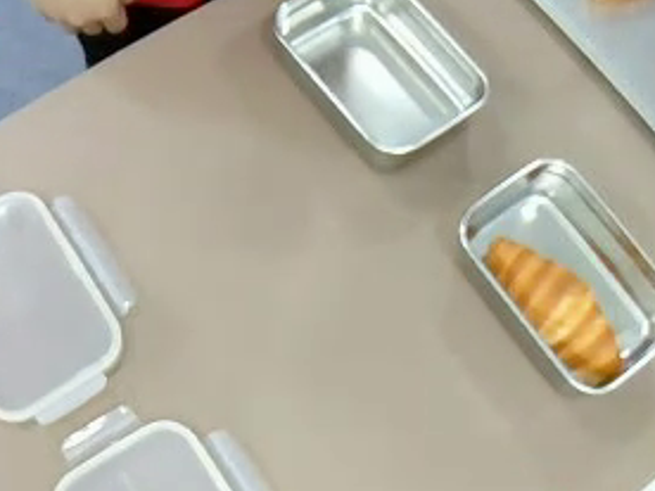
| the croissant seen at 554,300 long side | 5.8 inches |
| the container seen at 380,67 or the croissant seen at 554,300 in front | the croissant |
